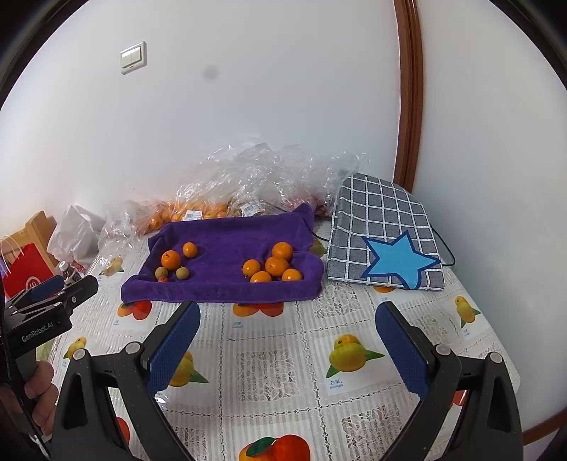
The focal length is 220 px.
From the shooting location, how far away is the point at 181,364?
9.98 inches

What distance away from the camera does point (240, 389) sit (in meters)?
0.232

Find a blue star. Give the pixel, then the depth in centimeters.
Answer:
[386, 241], 42.6 centimeters

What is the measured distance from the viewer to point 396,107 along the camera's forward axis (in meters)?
0.529

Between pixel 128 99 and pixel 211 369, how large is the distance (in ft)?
2.309

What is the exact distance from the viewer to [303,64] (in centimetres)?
44.4

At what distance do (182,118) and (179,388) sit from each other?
0.617 m

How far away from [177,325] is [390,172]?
755 mm

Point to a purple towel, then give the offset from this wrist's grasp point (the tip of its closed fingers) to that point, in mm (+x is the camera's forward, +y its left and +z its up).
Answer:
(230, 237), offset (363, 133, 44)

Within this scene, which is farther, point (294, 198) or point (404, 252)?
point (294, 198)

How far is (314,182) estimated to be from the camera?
48.0 cm

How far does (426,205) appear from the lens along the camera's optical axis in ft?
1.873

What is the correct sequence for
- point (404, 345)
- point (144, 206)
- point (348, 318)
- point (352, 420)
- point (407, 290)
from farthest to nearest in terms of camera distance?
point (144, 206) → point (407, 290) → point (348, 318) → point (352, 420) → point (404, 345)

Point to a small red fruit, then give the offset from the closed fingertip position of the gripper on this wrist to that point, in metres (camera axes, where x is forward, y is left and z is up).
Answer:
(163, 279), offset (0.234, 0.238, -0.038)

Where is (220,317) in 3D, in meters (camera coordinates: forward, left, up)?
(0.329, 0.110, -0.125)

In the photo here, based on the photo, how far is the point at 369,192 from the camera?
1.667 feet

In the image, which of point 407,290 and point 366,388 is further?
point 407,290

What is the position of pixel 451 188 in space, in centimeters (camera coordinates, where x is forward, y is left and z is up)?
(44.7, -43.2, 13.8)

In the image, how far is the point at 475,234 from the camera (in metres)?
0.379

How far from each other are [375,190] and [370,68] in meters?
0.380
